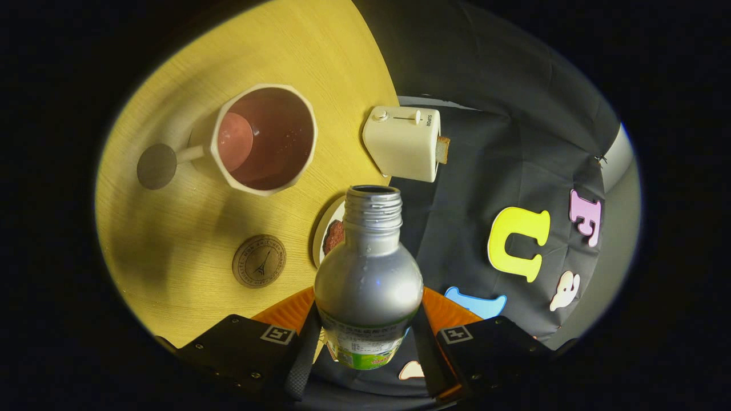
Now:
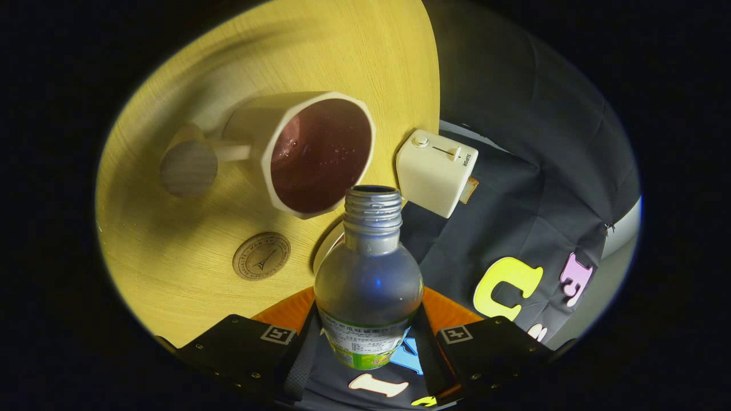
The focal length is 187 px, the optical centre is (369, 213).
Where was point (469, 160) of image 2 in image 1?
[431, 120]
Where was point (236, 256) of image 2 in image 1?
[233, 265]
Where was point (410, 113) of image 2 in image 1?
[363, 95]
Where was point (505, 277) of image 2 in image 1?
[513, 228]
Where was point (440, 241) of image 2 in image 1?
[436, 208]
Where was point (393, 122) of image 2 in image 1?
[347, 106]
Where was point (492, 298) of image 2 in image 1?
[507, 252]
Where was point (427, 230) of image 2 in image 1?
[420, 200]
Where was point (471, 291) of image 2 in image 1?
[483, 250]
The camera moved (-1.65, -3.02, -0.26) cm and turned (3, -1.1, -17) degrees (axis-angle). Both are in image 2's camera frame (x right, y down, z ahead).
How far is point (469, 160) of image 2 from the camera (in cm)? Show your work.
In image 1: (431, 120)
Lens distortion: too large to triangulate
Depth ≈ 35.5 cm
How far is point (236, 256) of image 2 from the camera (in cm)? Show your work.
In image 1: (233, 265)
Lens distortion: too large to triangulate
Depth ≈ 19.5 cm
